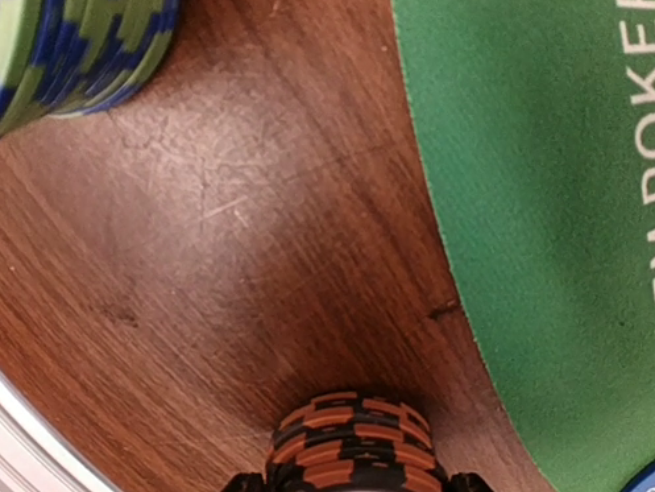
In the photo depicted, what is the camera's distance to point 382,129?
0.253 ft

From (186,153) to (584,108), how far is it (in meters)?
0.075

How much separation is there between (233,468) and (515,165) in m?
0.104

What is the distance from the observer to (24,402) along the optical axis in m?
0.111

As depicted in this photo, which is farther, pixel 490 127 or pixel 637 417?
pixel 637 417

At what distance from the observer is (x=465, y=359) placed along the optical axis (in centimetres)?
9.3

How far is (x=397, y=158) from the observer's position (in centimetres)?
7.9

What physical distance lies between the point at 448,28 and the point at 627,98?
3.7 cm

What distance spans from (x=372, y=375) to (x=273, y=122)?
0.058 meters

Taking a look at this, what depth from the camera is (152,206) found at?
0.085 m

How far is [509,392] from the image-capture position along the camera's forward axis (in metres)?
0.093

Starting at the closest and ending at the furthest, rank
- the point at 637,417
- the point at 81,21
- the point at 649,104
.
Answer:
the point at 81,21, the point at 649,104, the point at 637,417

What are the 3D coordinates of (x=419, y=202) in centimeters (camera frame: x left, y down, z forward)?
(-1.7, -0.8, 8.1)

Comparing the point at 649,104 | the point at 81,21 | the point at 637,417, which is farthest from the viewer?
the point at 637,417

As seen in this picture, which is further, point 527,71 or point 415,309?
point 415,309

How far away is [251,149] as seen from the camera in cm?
8.0

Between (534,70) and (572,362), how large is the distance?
0.064 metres

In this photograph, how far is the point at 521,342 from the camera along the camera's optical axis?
0.088 meters

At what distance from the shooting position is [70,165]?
0.083 meters

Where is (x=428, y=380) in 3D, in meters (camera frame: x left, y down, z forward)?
(-0.023, 0.030, 0.096)

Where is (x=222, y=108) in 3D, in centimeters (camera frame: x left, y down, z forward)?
(1.9, -2.5, 7.7)

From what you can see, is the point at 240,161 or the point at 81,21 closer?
the point at 81,21

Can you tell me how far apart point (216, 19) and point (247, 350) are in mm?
68
